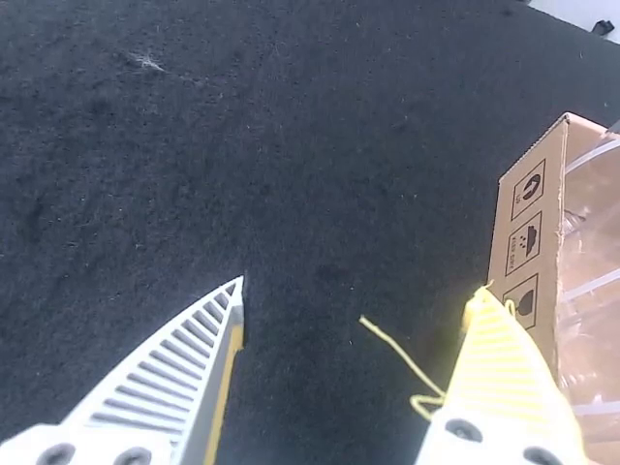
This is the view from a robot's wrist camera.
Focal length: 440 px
**Question:** Find the distance between the box at (527, 242) and the camera. Answer in millimeters.
**Answer:** 193

**Question:** Next: the surface at (161, 35) or the surface at (266, 153), which is closer to the camera?
**Answer:** surface at (266, 153)

**Question:** How much larger is the depth of the surface at (143, 79) than that of the surface at (228, 426)? Answer in millimeters.
**Answer:** 89

